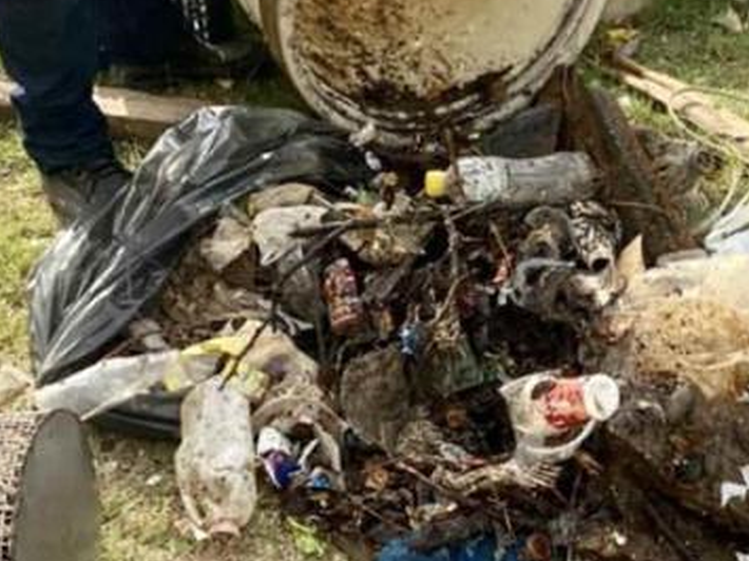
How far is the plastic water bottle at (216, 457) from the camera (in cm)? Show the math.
Edge pixels: (210, 378), (227, 536)
Physical size ≈ 32.1 cm
Size in pixels = √((227 - 210)² + (536 - 378)²) = 159 px
Focal length ≈ 1710 px
Depth = focal length · physical size / size in pixels = 1710 · 32.1 / 159 = 345.2 cm
